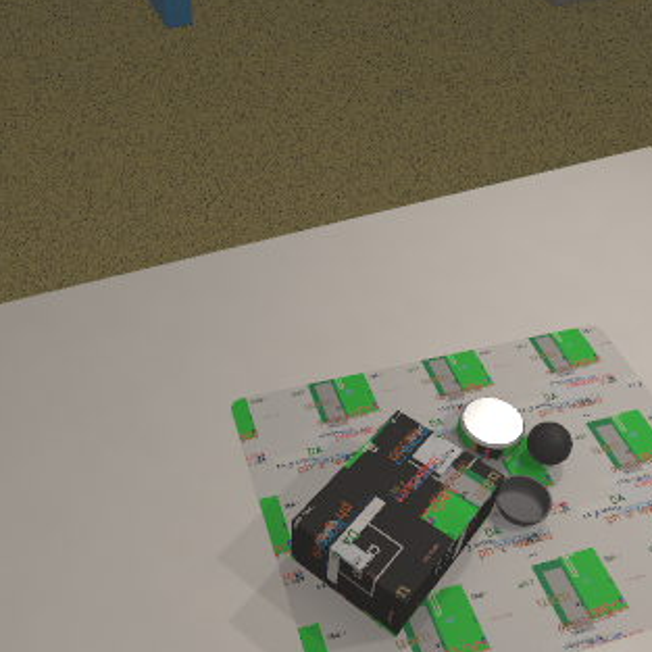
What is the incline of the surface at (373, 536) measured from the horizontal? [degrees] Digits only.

0

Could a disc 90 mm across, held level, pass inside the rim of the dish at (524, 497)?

no

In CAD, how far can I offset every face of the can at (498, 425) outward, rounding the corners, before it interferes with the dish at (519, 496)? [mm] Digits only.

36

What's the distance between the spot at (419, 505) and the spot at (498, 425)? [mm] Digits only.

206

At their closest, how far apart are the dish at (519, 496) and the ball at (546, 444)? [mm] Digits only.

30

